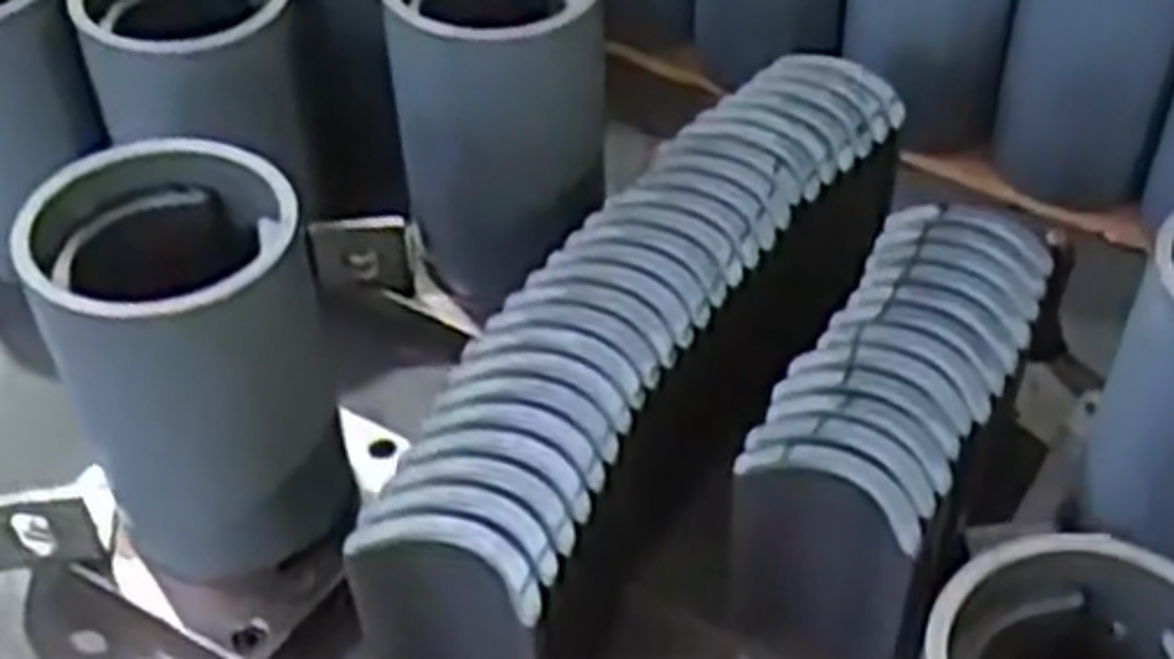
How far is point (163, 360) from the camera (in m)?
0.448
